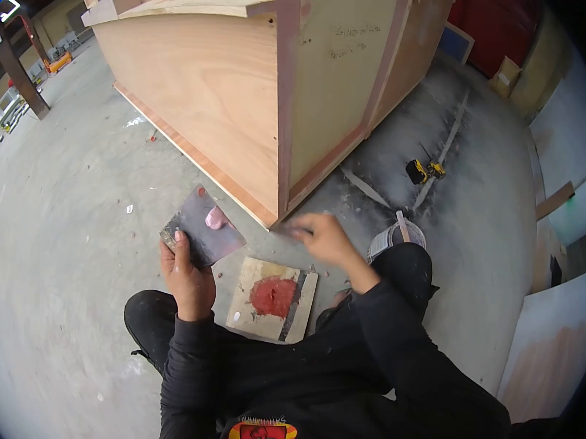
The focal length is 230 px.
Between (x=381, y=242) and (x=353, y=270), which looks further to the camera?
(x=381, y=242)

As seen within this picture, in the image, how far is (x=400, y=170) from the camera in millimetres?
1069

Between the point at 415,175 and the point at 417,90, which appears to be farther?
the point at 417,90

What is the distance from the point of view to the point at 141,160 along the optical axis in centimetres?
101.1

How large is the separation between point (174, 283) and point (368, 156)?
1.06 m

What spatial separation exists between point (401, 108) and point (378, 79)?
0.70 m

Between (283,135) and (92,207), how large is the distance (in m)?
1.15

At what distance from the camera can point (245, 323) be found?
734 mm

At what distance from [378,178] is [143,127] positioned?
1.39 metres

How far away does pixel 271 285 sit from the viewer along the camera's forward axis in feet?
2.63

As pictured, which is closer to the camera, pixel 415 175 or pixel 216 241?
pixel 216 241

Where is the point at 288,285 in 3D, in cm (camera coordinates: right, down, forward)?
(-1.3, 24.3, 80.6)

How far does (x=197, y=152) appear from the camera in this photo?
0.90 meters

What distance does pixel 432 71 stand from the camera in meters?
1.82

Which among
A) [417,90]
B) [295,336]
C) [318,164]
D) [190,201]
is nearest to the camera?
[190,201]

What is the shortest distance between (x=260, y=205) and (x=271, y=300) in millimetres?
352

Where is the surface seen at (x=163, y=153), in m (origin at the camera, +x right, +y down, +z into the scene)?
(-0.679, -0.351, 1.022)

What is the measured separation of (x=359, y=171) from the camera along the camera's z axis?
3.430ft

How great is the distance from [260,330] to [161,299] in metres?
0.45

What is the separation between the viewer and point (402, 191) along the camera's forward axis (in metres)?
1.02

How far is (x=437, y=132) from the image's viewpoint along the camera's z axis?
3.962 ft

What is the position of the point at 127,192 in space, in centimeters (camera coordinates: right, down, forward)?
(-84.1, -14.0, 92.9)

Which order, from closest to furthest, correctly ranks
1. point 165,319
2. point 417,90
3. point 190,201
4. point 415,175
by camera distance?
point 190,201
point 165,319
point 415,175
point 417,90
